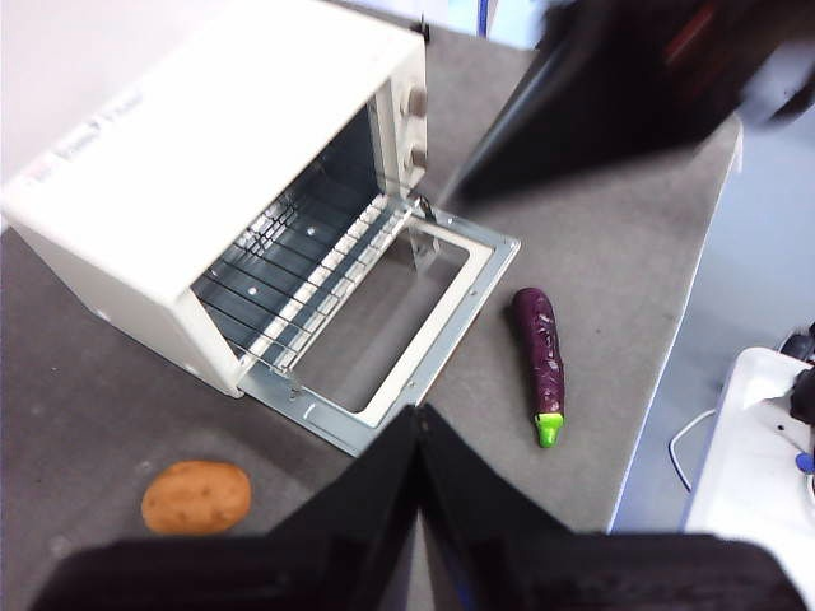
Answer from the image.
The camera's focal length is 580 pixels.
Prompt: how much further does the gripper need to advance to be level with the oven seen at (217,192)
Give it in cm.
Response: 36.6 centimeters.

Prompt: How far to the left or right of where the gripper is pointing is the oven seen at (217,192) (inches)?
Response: Left by 6.4 inches.

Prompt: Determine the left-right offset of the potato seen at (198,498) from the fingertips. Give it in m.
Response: Left by 0.189 meters.

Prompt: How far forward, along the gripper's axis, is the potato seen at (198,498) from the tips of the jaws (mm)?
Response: 304 millimeters.

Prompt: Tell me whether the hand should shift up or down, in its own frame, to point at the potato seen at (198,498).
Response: Down.

